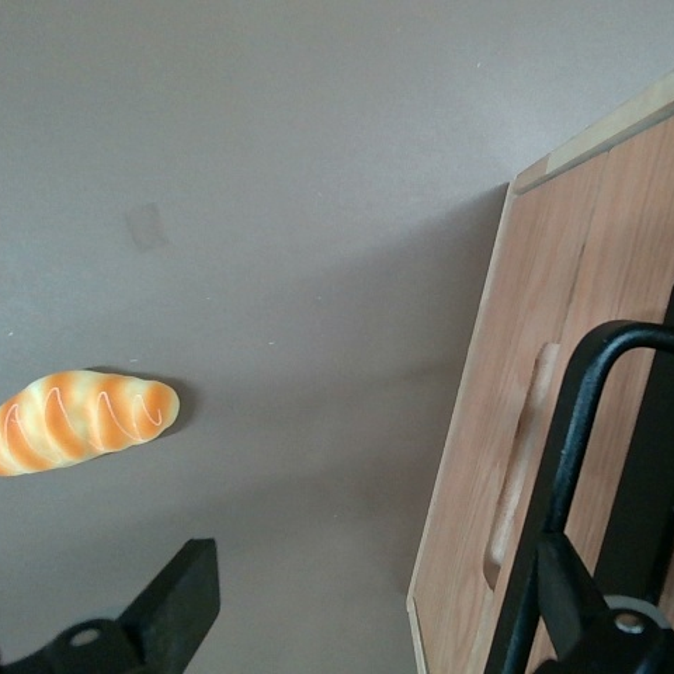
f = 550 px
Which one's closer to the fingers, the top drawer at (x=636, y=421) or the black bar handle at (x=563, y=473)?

Between the top drawer at (x=636, y=421) and the black bar handle at (x=563, y=473), the end effector is closest to the black bar handle.

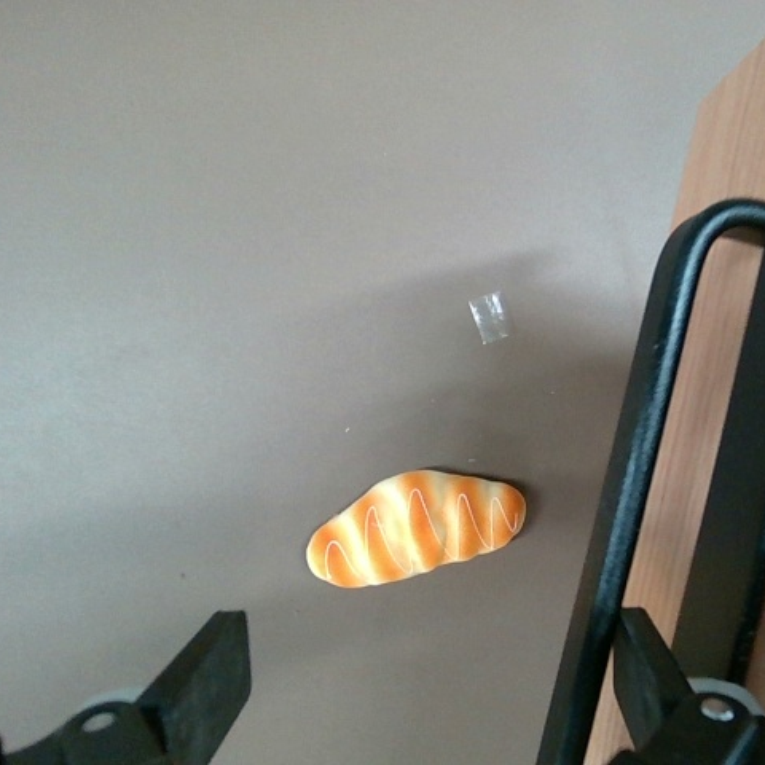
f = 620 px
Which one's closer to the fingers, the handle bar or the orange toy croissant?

Between the handle bar and the orange toy croissant, the end effector is closest to the handle bar.

